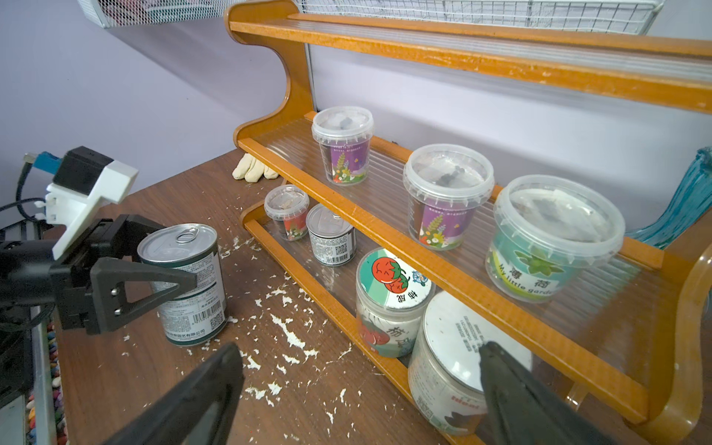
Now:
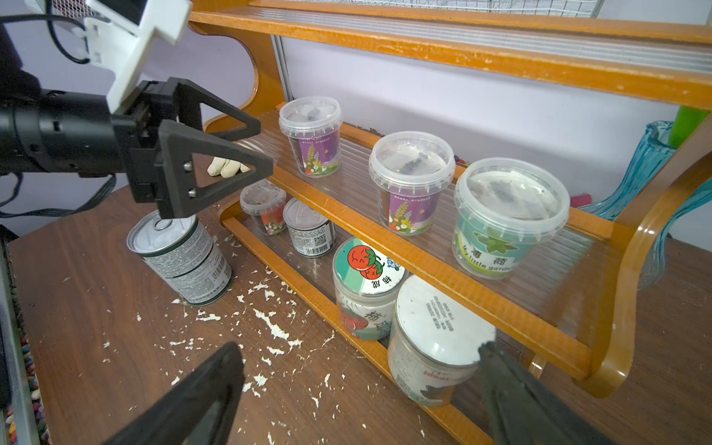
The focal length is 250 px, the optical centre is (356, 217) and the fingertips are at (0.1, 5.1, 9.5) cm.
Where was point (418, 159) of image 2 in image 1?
[454, 172]
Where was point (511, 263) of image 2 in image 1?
[555, 287]
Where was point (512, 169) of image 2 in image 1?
[556, 188]
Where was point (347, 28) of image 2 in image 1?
[390, 40]
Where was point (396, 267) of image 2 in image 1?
[422, 282]
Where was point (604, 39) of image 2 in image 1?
[667, 57]
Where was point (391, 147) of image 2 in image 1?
[426, 159]
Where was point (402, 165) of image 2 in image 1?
[438, 177]
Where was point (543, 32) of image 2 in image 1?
[596, 49]
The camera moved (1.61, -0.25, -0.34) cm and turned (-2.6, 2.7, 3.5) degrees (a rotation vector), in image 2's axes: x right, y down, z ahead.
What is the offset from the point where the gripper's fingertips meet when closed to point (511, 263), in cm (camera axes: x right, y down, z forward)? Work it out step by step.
Match in image 1: (555, 287)
Lens distortion: small
With the camera's turn undone = (555, 287) rotated by (2.6, -2.7, -3.5) degrees = (538, 261)
Shift in x = 538 - 511 = 27 px
Pixels from centre = 538 - 356 = 182 px
Depth = (focal length * move right - pixels from centre * move ahead) / shift = (250 * 1.61 - 182 * (-0.34)) / 27 = (402.5 - (-61.88)) / 27 = 464.38 / 27 = 17.2 cm
Right of the camera: about 10.7 cm
Down from the camera: about 3.0 cm
From the fingertips = (right, down, depth) - fingertips = (10.7, 3.0, 17.2) - (0.1, 5.1, 9.5) = (10.6, -2.1, 7.7) cm
Would the fingertips close on that exact spot? no
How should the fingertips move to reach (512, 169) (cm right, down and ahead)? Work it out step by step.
Match in image 1: (556, 188)
Lens distortion: small
With the camera's turn undone = (556, 188) rotated by (2.6, -2.7, -3.5) degrees = (536, 166)
Shift in x = 536 - 512 = 24 px
Pixels from centre = 536 - 356 = 180 px
Depth = (focal length * move right - pixels from centre * move ahead) / shift = (250 * 1.61 - 180 * (-0.34)) / 24 = (402.5 - (-61.2)) / 24 = 463.7 / 24 = 19.3 cm
Right of the camera: about 12.0 cm
Down from the camera: about -3.4 cm
From the fingertips = (right, down, depth) - fingertips = (12.0, -3.4, 19.3) - (0.1, 5.1, 9.5) = (11.9, -8.5, 9.8) cm
Would the fingertips close on that exact spot? no
